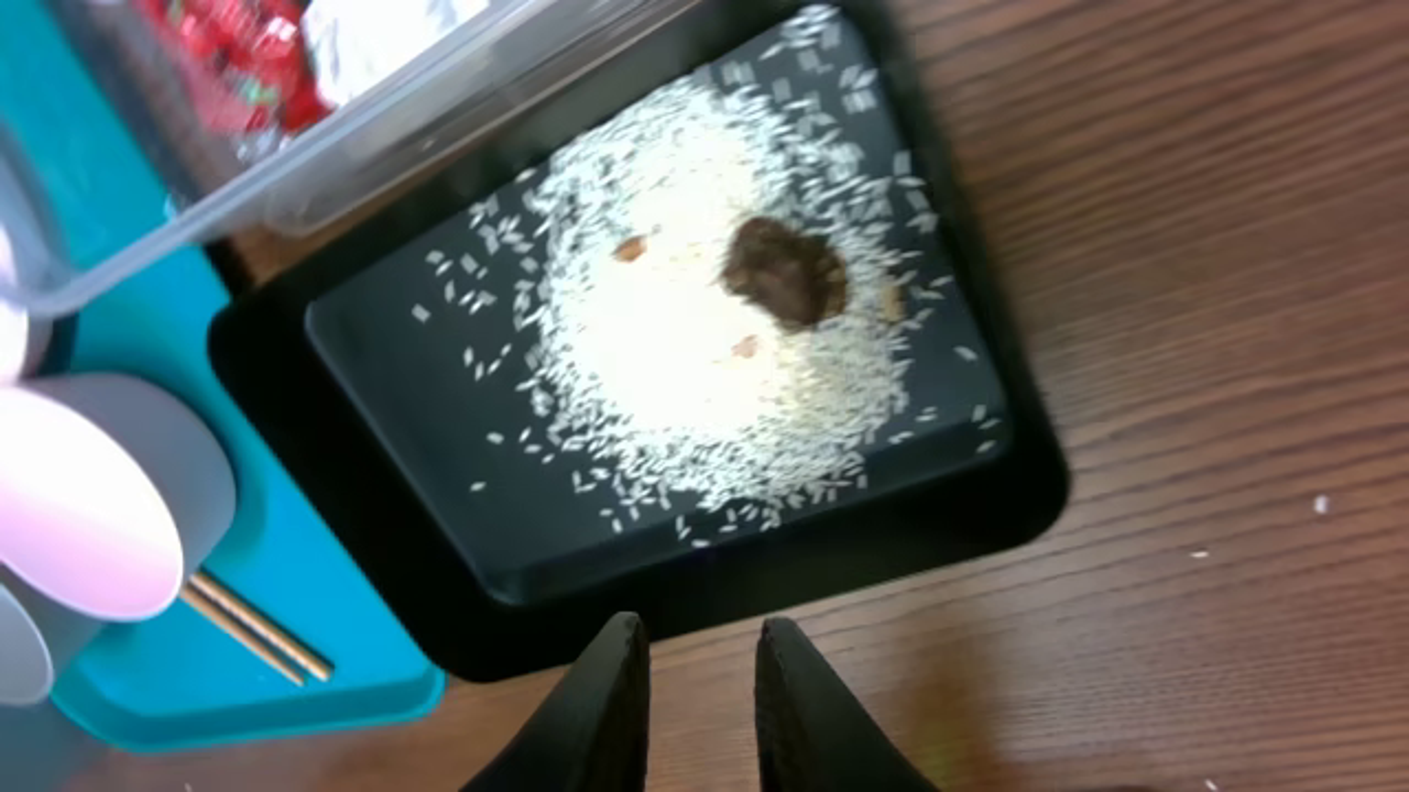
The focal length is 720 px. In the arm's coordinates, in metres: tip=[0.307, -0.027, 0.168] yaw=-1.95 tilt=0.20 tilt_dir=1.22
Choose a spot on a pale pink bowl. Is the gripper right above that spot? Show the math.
Pale pink bowl: at (135, 447)
Going straight down, the gripper lands at: (794, 307)
Gap right in the picture ≈ -0.264 m
Gap up in the picture ≈ -0.072 m
Picture right, in the arm's axes = (cos(yaw), sin(yaw)) = (cos(-1.95), sin(-1.95)) = (-0.370, -0.929)
Picture up, in the arm's axes = (-sin(yaw), cos(yaw)) = (0.929, -0.370)
Move = gap right · picture right + gap up · picture up = -0.264 · (-0.370, -0.929) + (-0.072) · (0.929, -0.370) = (0.031, 0.272) m
New position = tip + move = (0.307, -0.027) + (0.031, 0.272) = (0.338, 0.245) m
Distance to move = √(0.031² + 0.272²) = 0.274 m
Lined up (within 0.02 m)? 0.274 ≥ 0.02, so no
